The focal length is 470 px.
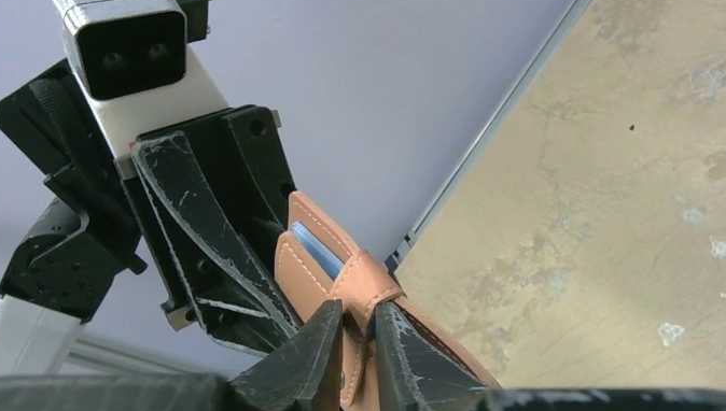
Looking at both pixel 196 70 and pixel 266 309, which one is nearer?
pixel 266 309

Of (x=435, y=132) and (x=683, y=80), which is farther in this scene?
(x=435, y=132)

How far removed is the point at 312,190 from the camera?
0.670 m

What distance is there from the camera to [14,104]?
249 mm

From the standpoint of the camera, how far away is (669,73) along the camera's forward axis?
1.384 ft

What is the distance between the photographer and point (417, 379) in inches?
3.13

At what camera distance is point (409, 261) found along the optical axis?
639mm

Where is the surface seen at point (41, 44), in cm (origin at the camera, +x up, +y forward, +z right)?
(17.7, 52.1, -35.5)

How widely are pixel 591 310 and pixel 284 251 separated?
12.10 inches

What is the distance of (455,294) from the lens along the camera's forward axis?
53.1cm

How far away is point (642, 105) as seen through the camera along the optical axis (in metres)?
0.429

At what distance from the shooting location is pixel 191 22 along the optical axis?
198 mm

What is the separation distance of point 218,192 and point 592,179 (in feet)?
1.188

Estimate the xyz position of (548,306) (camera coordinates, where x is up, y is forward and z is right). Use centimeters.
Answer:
(-9.1, 41.6, 16.8)

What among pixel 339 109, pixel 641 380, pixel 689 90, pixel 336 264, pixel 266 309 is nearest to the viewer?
pixel 336 264

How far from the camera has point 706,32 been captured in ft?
1.338

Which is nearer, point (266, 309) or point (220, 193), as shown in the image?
point (266, 309)

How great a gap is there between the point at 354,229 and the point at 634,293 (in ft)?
1.382

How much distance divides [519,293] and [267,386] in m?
0.417

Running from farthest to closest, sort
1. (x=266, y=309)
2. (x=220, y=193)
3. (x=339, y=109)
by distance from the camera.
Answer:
(x=339, y=109) → (x=220, y=193) → (x=266, y=309)

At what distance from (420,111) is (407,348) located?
0.594 metres

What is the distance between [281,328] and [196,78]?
0.397 ft

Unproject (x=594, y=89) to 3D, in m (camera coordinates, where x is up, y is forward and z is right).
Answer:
(0.120, 0.491, 0.241)
